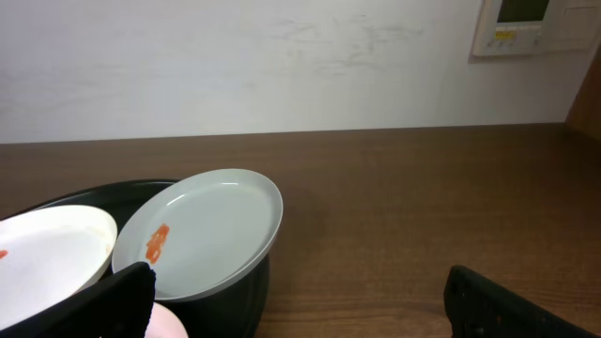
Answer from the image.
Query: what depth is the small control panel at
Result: Around 53.0 centimeters.
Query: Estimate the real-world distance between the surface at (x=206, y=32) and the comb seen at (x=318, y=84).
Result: No comb in view, so I can't say.
